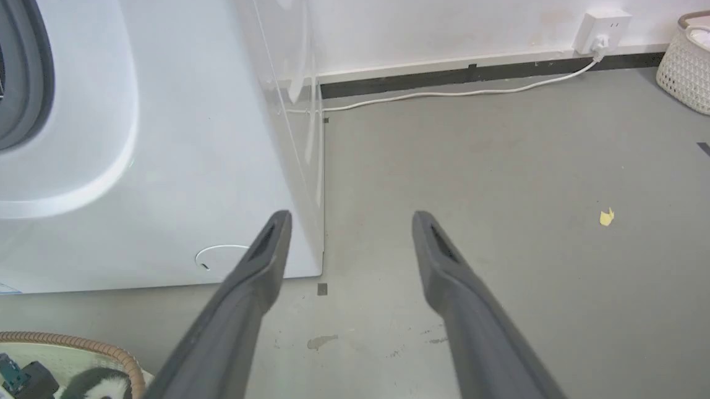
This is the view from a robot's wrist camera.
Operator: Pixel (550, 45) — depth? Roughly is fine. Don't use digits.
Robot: Seventy-five centimetres.
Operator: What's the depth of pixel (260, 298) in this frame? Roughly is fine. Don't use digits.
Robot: Eight centimetres.
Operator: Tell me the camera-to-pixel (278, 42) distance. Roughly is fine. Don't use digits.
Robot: Thirty centimetres.
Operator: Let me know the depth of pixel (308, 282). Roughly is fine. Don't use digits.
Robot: Fifty centimetres.
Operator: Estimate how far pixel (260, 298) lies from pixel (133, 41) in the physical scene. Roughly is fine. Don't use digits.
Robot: Twenty centimetres.
